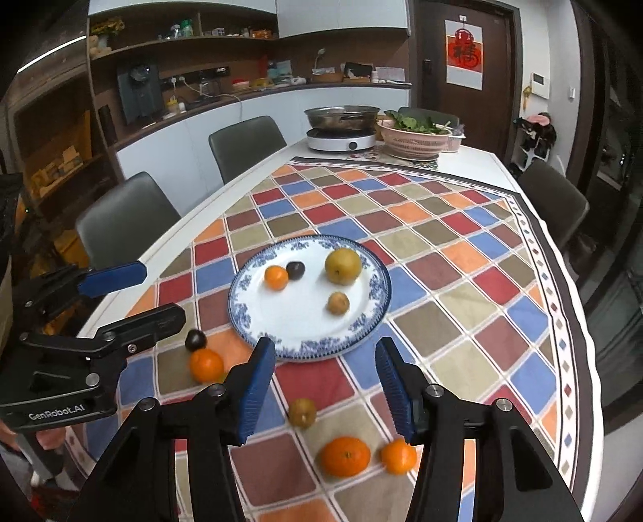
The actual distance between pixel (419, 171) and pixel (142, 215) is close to nine hundred thirty-two millimetres.
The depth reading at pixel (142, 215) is six hundred ninety-two millimetres.
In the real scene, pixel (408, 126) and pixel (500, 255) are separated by five hundred eighty-two millimetres, point to point.
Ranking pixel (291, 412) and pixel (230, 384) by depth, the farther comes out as pixel (291, 412).
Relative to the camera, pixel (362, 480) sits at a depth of one hundred sixty-six millimetres.
